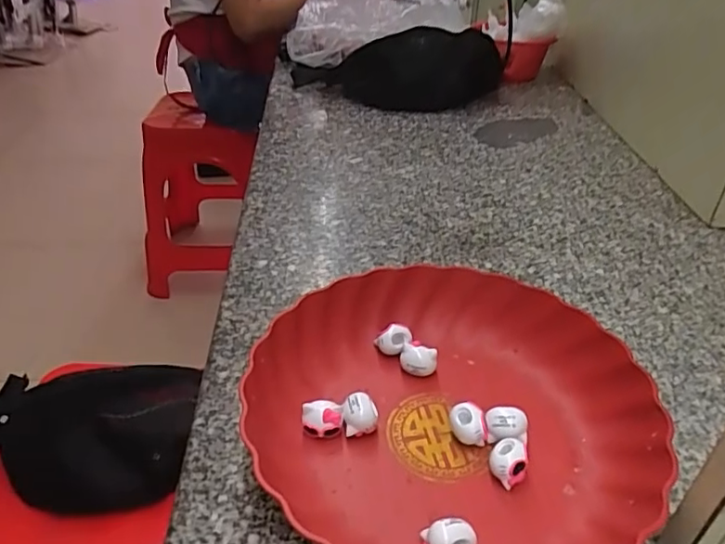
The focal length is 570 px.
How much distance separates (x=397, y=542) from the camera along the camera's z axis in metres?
0.308

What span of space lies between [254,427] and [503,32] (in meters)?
0.913

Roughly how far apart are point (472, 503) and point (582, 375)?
4.91 inches

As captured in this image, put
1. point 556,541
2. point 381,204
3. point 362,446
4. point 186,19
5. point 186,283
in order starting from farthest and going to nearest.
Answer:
point 186,283 → point 186,19 → point 381,204 → point 362,446 → point 556,541

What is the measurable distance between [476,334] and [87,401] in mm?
436

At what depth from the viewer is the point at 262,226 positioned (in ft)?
1.948

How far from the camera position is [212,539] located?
31.1 centimetres

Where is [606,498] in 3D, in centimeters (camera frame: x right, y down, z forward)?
(13.8, 12.8, 32.5)

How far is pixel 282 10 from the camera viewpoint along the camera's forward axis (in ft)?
4.514

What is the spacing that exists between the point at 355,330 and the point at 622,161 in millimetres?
509

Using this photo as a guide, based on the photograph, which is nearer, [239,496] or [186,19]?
[239,496]

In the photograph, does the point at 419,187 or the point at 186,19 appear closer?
the point at 419,187

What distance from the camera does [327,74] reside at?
95.9 cm

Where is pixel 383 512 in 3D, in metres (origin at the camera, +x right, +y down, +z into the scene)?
(0.012, 0.135, 0.322)

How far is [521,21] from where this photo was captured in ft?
3.287

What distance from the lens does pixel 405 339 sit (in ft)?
1.383

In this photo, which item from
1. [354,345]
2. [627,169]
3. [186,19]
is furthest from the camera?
[186,19]

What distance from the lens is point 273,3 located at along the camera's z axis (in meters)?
1.318

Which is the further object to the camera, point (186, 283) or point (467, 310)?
point (186, 283)

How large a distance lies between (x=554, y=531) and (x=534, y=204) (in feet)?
1.337

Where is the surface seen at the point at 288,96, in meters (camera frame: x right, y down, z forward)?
(-0.124, -0.292, 0.955)

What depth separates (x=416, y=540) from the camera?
1.004ft

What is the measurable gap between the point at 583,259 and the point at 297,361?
0.317 metres
